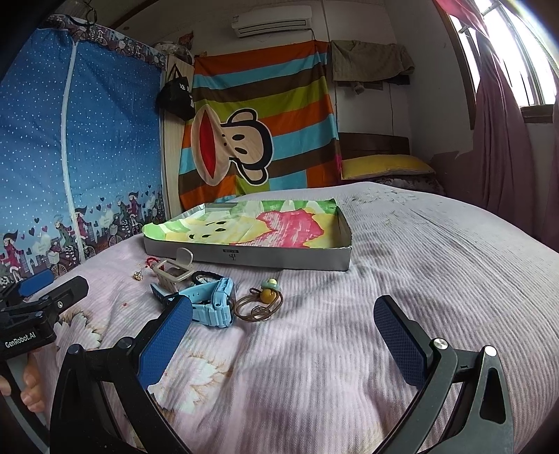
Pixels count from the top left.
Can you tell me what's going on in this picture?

A gripper is over a bed in a bedroom, with a shallow tray and a small pile of objects on the rumpled pale sheet, and patterned curtains and a wall air conditioner behind.

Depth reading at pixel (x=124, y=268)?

0.268 m

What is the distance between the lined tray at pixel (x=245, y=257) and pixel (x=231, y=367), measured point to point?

0.163 m

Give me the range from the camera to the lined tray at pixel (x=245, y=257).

0.290 m

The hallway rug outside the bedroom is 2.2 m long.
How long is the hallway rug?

2.2 m long.

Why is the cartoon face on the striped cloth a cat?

It isn't a cat; the cartoon face looks like a monkey.

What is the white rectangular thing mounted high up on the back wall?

It's a wall-mounted air conditioner unit.

